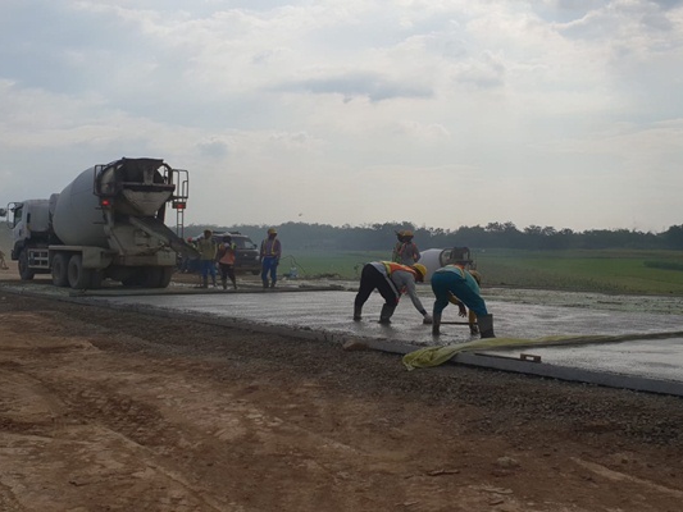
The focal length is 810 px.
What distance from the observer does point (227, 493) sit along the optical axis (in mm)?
5337

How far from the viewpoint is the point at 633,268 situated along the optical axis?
45.7 metres

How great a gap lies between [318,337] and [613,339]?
13.0 feet

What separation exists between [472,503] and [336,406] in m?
2.82

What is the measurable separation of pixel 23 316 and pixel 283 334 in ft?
22.0

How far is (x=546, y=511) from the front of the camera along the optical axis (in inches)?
194

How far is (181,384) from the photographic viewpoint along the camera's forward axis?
8.80 meters

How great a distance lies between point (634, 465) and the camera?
5821 millimetres

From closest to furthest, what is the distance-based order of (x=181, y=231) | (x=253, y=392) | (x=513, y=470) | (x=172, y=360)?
1. (x=513, y=470)
2. (x=253, y=392)
3. (x=172, y=360)
4. (x=181, y=231)

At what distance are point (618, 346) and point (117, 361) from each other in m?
6.39

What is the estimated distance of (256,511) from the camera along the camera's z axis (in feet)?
16.4

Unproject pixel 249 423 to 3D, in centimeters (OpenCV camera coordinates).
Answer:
(-81, 146, 711)

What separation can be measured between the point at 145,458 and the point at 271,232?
1487cm

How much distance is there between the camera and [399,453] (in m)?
6.18

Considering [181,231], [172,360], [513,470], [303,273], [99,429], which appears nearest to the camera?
[513,470]

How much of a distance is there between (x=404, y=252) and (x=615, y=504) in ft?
42.6

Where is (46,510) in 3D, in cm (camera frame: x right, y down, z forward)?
(-178, 154, 490)

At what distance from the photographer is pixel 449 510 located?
4.94 metres

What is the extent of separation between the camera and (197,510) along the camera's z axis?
498cm

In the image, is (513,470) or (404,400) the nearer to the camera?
(513,470)

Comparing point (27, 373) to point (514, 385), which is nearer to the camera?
point (514, 385)

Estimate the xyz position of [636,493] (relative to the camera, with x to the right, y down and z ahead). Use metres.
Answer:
(1.90, 1.53, 5.24)

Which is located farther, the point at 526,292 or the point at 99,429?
the point at 526,292
